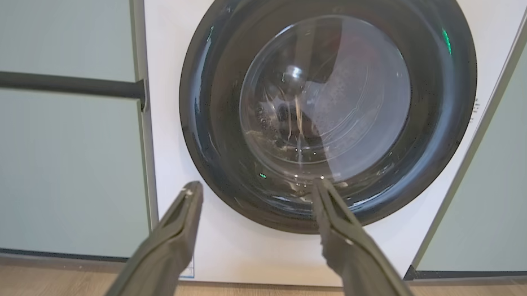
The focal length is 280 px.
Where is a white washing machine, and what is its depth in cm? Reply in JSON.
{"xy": [319, 53], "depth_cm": 46.4}
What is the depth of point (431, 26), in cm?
41.8
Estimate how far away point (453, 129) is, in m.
0.478
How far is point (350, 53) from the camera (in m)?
0.466
